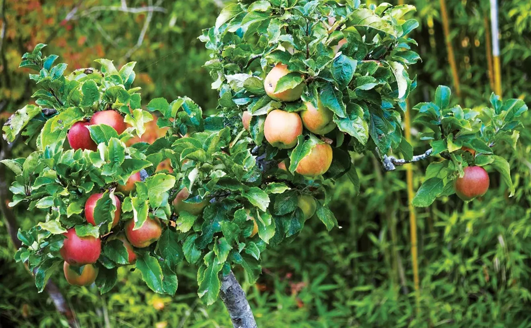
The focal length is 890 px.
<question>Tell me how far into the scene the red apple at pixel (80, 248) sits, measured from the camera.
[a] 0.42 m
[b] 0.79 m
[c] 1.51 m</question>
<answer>c</answer>
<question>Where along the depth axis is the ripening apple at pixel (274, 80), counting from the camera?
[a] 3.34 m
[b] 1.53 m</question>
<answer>b</answer>
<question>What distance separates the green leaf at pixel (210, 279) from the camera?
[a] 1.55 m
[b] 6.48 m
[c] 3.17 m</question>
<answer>a</answer>
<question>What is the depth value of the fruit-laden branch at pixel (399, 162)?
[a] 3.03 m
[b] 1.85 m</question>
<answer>b</answer>
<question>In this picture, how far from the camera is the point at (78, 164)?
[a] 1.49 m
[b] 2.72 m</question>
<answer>a</answer>
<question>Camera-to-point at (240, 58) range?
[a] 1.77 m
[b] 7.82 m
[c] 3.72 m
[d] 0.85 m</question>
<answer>a</answer>
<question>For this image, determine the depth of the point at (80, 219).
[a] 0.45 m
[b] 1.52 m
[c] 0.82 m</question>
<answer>b</answer>
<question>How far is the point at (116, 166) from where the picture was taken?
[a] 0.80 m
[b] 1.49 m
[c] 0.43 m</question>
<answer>b</answer>
